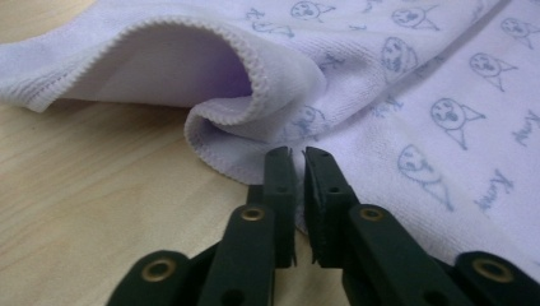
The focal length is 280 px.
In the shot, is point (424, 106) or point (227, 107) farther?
point (424, 106)

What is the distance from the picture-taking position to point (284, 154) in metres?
0.100

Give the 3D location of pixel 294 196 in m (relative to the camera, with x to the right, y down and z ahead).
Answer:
(0.007, 0.012, 0.079)

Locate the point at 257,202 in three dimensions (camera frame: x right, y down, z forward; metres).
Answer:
(-0.004, 0.015, 0.085)

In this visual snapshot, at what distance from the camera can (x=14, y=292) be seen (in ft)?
0.322

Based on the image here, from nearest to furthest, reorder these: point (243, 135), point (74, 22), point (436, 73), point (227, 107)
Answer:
1. point (227, 107)
2. point (243, 135)
3. point (74, 22)
4. point (436, 73)

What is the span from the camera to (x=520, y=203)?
0.137 metres

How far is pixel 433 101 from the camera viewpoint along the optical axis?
0.171 metres

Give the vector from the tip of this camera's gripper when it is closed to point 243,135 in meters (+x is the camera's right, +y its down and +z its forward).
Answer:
(-0.020, -0.015, 0.001)

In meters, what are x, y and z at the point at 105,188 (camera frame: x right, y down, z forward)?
(-0.072, 0.015, 0.120)

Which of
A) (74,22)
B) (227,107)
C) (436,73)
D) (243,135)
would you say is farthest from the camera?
(436,73)

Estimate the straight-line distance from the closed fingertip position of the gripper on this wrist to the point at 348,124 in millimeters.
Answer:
49

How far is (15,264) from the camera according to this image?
0.102m

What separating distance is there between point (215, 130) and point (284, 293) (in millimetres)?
66

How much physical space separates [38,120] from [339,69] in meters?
0.152

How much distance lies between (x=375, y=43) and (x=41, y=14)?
0.637ft

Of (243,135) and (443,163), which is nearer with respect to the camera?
(243,135)

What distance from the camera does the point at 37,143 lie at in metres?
0.126

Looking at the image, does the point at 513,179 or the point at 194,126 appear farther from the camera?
the point at 513,179

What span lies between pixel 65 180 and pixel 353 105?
0.137 m

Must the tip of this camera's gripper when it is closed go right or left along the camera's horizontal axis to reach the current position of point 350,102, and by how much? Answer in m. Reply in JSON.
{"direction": "right", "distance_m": 0.031}

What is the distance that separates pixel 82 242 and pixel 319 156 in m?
0.098

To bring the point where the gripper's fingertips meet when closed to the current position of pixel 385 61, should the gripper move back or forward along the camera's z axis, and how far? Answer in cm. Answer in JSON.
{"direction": "forward", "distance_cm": 3.5}

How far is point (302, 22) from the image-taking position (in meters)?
0.173

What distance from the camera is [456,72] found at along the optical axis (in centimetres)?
18.6

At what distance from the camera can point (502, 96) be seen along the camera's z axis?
0.601 ft
